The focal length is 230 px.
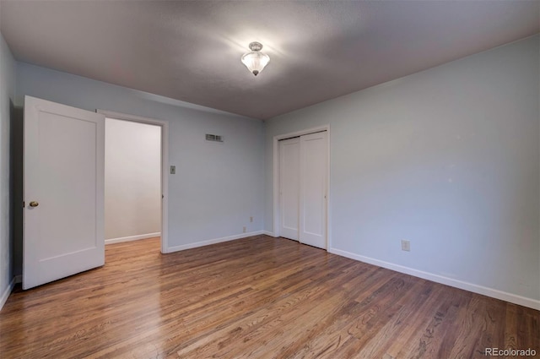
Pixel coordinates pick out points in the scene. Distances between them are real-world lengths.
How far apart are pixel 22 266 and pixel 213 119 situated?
3.23 meters

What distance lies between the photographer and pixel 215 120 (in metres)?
4.32

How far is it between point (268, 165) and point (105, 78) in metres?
3.10

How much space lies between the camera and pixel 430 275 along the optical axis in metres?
2.68

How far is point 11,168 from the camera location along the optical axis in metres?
2.50

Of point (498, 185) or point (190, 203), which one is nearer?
point (498, 185)

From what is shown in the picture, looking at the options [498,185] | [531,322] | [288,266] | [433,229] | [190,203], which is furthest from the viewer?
[190,203]

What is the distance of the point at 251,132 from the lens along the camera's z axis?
486 cm

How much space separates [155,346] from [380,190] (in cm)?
298

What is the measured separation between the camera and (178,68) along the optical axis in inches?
105

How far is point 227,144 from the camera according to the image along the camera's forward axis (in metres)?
4.50

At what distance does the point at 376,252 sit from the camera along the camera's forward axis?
318 cm

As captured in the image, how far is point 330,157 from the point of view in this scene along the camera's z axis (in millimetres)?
3723

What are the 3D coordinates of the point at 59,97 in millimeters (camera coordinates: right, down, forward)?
(-2623, -1020, 2826)

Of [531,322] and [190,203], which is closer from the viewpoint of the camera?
[531,322]

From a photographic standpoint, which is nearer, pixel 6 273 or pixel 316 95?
pixel 6 273

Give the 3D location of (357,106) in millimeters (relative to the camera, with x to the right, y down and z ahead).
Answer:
(1311, -1089, 3404)

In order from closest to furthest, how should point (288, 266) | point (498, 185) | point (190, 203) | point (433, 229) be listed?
point (498, 185) → point (433, 229) → point (288, 266) → point (190, 203)

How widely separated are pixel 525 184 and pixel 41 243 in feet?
16.4

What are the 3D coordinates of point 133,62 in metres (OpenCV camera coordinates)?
(-1.53, -1.31, 2.55)

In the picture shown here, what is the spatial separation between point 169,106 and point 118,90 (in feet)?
2.33

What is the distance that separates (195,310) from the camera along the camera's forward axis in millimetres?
2076

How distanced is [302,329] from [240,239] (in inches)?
114
